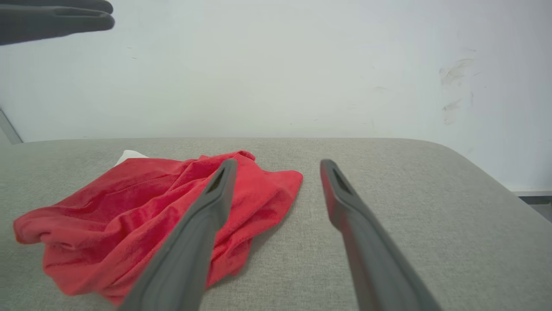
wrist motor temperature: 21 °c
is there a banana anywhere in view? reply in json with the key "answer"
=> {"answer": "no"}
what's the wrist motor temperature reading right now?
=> 21 °c
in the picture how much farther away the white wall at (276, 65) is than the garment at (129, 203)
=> 0.346 m
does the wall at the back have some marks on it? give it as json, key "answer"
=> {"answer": "yes"}
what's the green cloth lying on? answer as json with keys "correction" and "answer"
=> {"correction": "the cloth is red, not green", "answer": "a grey surface"}
